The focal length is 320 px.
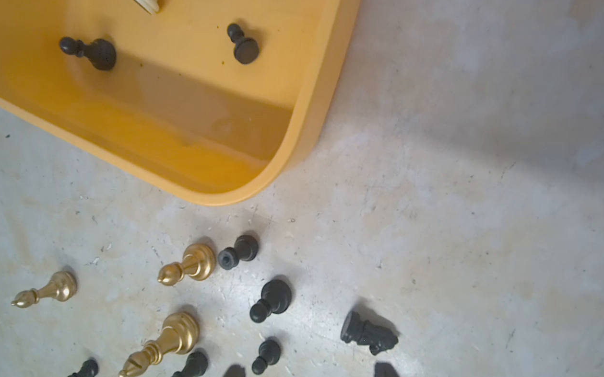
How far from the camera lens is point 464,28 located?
16.2cm

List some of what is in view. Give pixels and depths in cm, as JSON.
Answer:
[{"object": "black knight", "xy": [371, 332], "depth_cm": 18.9}, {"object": "counter", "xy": [554, 229], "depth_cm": 15.7}]

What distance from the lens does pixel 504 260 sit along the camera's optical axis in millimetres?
167

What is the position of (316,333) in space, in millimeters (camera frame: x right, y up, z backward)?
(10, -88, -212)

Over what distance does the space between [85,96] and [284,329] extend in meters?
0.22

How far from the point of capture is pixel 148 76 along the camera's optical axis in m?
0.24

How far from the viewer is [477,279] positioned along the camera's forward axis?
0.567ft

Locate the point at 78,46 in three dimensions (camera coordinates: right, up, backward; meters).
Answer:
(-0.155, 0.092, -0.226)

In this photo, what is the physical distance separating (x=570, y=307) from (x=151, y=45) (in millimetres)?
295

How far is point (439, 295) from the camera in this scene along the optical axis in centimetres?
18.1

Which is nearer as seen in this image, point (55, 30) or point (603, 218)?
point (603, 218)

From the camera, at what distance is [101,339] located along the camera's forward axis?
29.1 cm

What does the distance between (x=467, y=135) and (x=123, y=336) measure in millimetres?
300

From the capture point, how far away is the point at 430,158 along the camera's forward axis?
175mm

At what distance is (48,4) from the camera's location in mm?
238

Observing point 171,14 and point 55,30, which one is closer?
point 171,14

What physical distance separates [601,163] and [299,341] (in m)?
0.19

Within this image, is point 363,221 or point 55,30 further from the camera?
point 55,30
